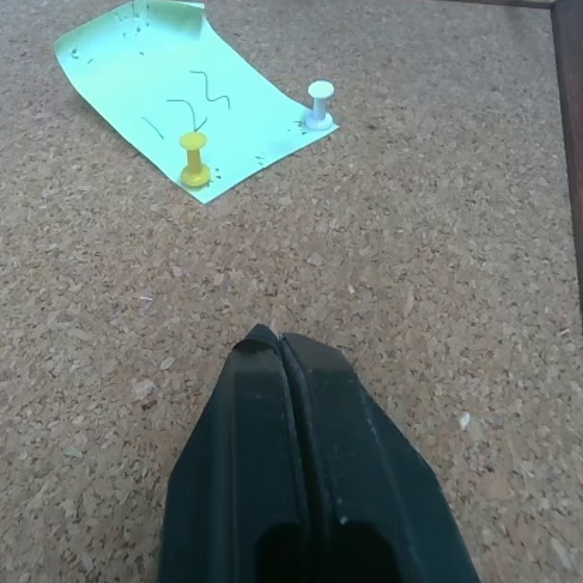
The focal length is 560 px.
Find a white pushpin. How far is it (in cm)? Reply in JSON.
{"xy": [316, 120], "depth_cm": 15.6}
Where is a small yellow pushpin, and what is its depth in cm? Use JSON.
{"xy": [195, 176], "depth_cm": 14.1}
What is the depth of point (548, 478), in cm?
8.9
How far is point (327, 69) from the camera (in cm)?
17.9
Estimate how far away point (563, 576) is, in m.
0.080
